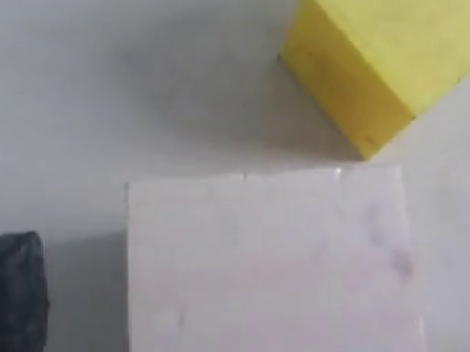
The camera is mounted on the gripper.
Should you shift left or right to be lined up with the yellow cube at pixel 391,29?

right

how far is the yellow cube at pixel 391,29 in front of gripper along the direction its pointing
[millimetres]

Estimated 127mm.

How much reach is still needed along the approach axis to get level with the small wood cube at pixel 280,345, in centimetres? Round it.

I'd say 4cm.

